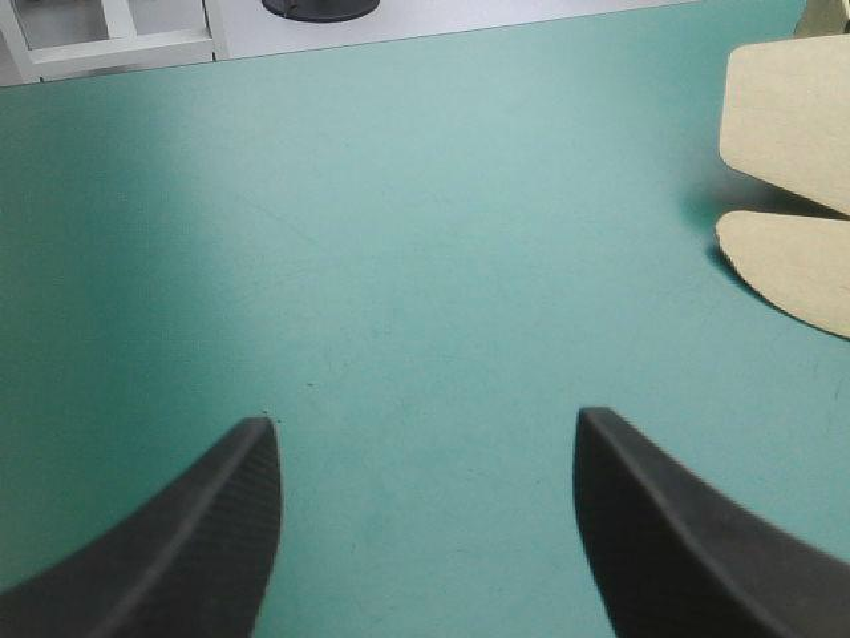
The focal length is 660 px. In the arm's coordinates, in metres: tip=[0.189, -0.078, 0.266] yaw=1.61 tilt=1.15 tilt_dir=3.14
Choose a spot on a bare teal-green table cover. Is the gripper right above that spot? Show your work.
Bare teal-green table cover: pixel (415, 249)
Spot straight below the gripper: below the image
Offset right in the image ≈ 0.013 m
Offset up in the image ≈ 0.277 m
Image right, in the arm's axes = (cos(yaw), sin(yaw)) = (cos(1.61), sin(1.61)) = (-0.039, 0.999)
Image up, in the arm's axes = (-sin(yaw), cos(yaw)) = (-0.999, -0.039)
Move = offset right × image right + offset up × image up = 0.013 × (-0.039, 0.999) + 0.277 × (-0.999, -0.039) = (-0.277, 0.002) m
Target = tip + move = (0.189, -0.078) + (-0.277, 0.002) = (-0.088, -0.076) m
Length of the move = √((-0.277)² + 0.002²) = 0.277 m
Lined up (within 0.02 m)? 0.277 ≥ 0.02, so no
